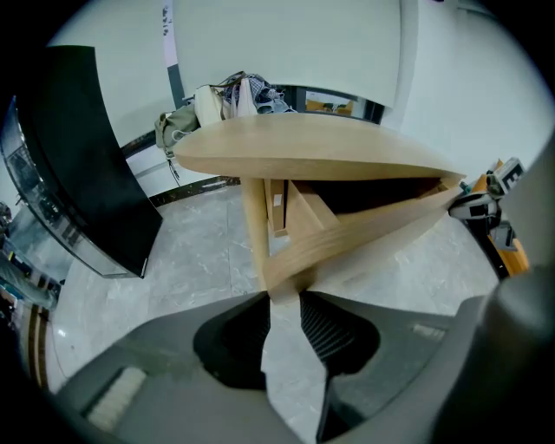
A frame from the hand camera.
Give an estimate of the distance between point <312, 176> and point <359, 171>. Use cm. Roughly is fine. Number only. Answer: 3
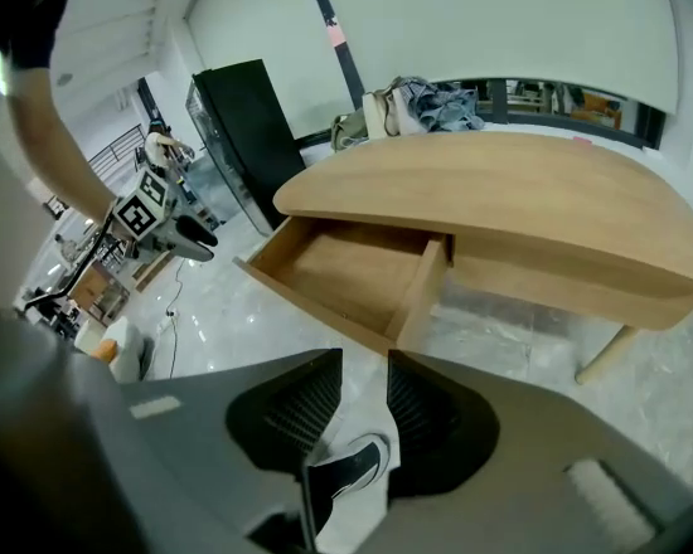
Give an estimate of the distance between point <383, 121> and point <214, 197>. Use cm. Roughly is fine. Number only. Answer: 208
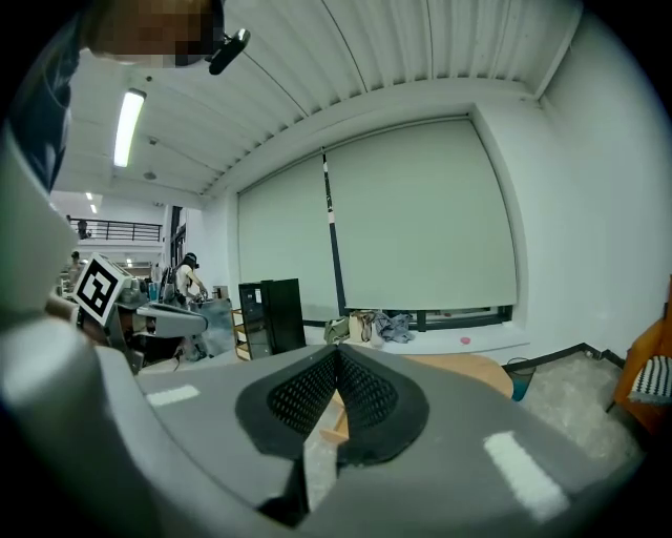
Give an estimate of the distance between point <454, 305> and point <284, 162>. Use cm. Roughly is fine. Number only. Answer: 254
